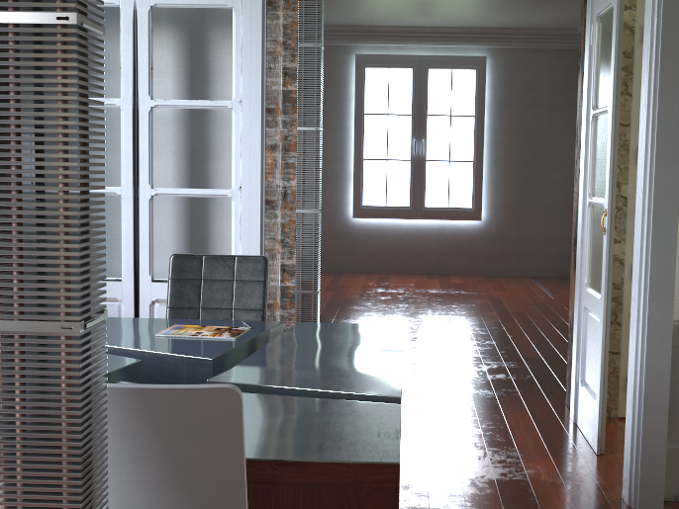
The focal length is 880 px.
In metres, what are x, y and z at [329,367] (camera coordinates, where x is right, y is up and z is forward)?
(-0.03, -0.36, 2.84)

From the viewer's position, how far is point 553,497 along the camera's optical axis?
3.48 metres

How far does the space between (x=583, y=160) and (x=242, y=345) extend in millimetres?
2148

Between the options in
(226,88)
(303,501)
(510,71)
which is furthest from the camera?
(510,71)

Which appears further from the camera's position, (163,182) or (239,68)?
(163,182)

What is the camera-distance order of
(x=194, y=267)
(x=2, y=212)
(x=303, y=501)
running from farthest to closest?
(x=194, y=267) → (x=303, y=501) → (x=2, y=212)

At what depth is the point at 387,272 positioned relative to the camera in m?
10.9

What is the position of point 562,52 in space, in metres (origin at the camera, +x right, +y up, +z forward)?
(2.70, 2.44, 10.47)

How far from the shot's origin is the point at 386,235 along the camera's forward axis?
35.6 ft

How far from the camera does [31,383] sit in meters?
1.19

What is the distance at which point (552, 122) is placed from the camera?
10.6 metres

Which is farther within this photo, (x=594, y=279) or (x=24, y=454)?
(x=594, y=279)

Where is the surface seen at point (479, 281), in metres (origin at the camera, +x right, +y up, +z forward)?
(1.65, -0.31, 10.25)

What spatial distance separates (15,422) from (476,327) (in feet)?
20.5

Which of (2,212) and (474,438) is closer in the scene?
(2,212)

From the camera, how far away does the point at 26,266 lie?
1172 millimetres

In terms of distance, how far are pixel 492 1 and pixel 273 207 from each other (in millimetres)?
5346

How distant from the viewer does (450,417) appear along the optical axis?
4602 millimetres

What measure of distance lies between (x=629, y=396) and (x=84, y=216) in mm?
2718

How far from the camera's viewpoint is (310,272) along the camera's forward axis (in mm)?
4325

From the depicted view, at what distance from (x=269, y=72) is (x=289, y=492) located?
7.80ft

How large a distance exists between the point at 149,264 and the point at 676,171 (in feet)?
8.26

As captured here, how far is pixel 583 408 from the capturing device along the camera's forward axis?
432 centimetres
